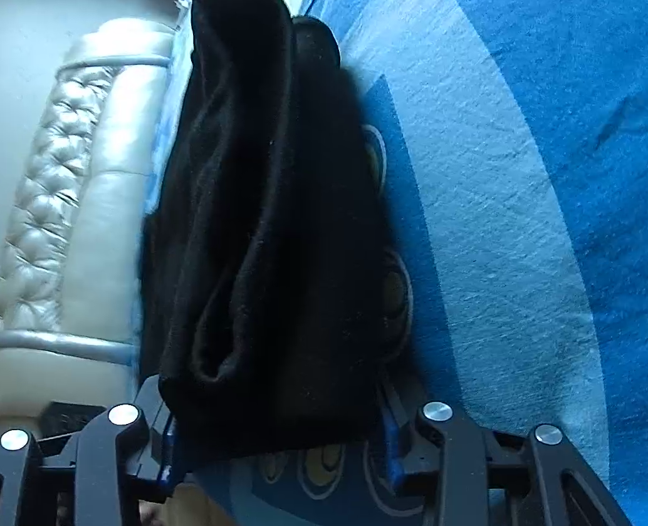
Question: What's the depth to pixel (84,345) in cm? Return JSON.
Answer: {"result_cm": 97.6}

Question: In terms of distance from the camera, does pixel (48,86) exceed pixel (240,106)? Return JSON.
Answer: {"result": true}

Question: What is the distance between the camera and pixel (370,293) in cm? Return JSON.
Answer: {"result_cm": 10.2}

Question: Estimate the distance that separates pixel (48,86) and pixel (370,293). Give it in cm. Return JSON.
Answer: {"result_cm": 215.4}

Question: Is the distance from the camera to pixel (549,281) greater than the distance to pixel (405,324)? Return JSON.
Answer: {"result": false}

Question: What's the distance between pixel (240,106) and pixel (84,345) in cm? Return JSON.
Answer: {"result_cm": 115.0}

